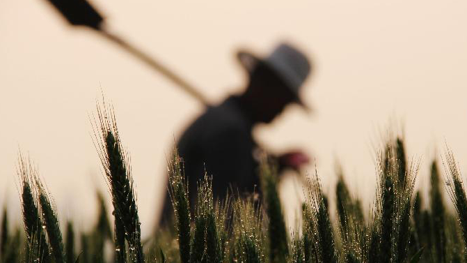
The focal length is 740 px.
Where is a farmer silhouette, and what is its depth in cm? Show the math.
Position in the image: (237, 124)
Endpoints: (166, 223), (298, 50)
Apparent size = sqrt((298 - 166)**2 + (223 - 50)**2) = 218 px
Actual size ~ 88.1 cm
Distance = focal length * actual size / apparent size = 740 * 88.1 / 218 = 299.1 cm
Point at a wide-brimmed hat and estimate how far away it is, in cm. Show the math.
Position in the image: (282, 66)
Endpoints: (239, 50), (306, 77)
Apparent size = sqrt((306 - 239)**2 + (77 - 50)**2) = 72 px
Actual size ~ 33.7 cm
Distance = focal length * actual size / apparent size = 740 * 33.7 / 72 = 346.4 cm
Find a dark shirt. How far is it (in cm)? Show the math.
Position in the image: (219, 153)
Endpoints: (165, 222), (239, 97)
Apparent size = sqrt((239 - 165)**2 + (222 - 97)**2) = 145 px
Actual size ~ 56.6 cm
Distance = focal length * actual size / apparent size = 740 * 56.6 / 145 = 288.9 cm
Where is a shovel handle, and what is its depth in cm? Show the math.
Position in the image: (154, 65)
Endpoints: (100, 28), (209, 104)
Apparent size = sqrt((209 - 100)**2 + (104 - 28)**2) = 133 px
Actual size ~ 61.3 cm
Distance = focal length * actual size / apparent size = 740 * 61.3 / 133 = 341.1 cm
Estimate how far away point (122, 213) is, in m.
1.55
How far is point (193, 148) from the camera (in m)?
2.85
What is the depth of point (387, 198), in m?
1.57
